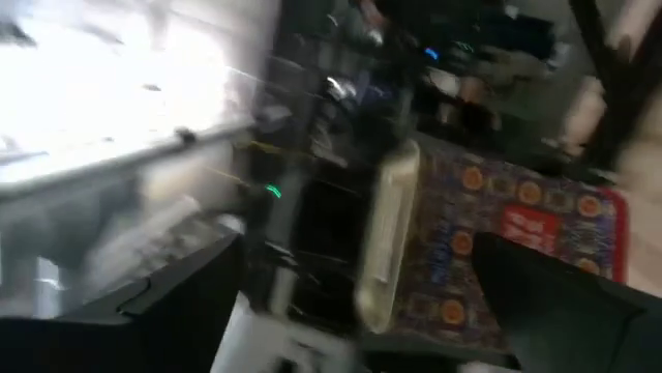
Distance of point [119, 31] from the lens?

2.18m.

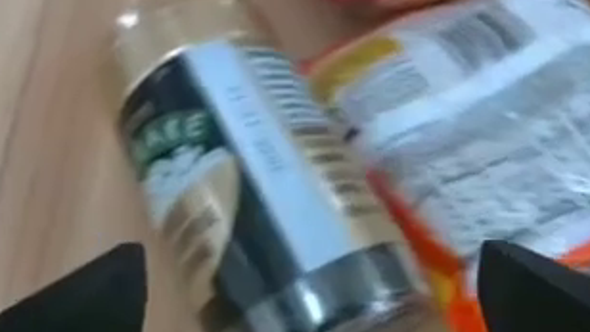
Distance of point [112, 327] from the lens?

0.08m.

